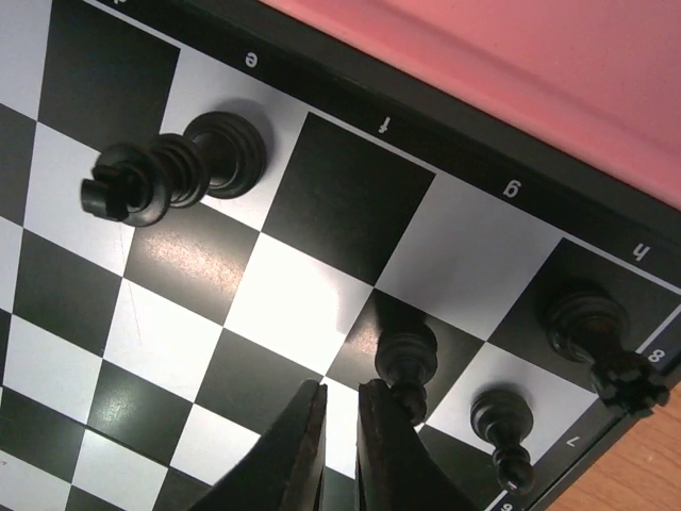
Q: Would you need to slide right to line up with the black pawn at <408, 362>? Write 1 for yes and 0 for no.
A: 1
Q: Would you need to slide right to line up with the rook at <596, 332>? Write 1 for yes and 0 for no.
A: 1
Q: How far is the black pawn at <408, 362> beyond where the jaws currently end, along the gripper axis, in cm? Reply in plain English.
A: The forward offset of the black pawn at <408, 362> from the gripper's fingertips along the gripper's axis is 0.9 cm.
